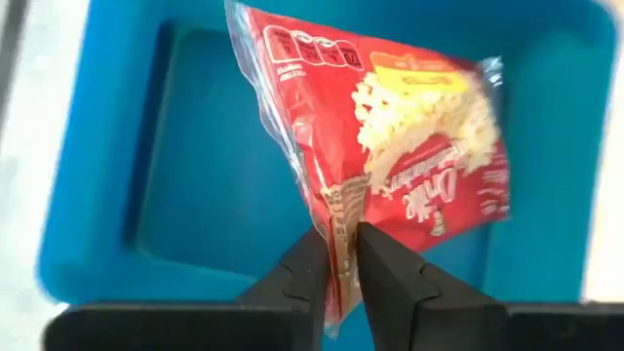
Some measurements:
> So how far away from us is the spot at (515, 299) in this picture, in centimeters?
17 cm
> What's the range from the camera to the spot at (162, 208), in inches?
9 in
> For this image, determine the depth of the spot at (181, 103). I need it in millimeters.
222 mm
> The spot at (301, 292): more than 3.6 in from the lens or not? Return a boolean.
false
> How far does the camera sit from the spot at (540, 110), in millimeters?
177 mm
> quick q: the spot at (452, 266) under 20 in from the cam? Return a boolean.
true
